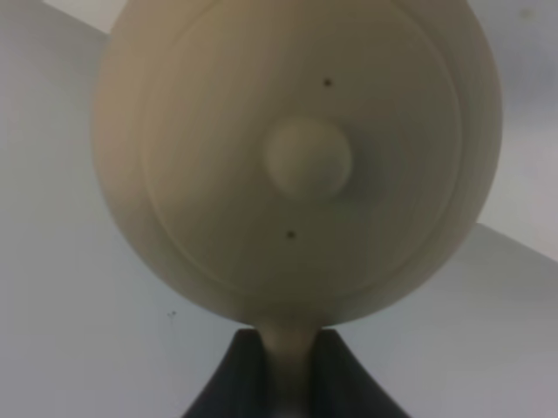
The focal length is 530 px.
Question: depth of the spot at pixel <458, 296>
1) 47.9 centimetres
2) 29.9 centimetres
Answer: 2

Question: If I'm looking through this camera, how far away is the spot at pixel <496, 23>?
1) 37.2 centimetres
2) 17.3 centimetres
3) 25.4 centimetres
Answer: 2

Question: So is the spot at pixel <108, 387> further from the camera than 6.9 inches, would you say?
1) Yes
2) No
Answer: 1

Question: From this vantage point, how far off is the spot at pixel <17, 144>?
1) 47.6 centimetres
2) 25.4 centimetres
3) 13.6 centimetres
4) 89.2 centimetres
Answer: 2

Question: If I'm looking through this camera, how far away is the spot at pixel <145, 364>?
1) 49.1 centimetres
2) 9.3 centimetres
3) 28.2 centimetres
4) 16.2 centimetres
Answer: 3

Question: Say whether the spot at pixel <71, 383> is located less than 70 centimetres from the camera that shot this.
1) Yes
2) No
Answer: 1

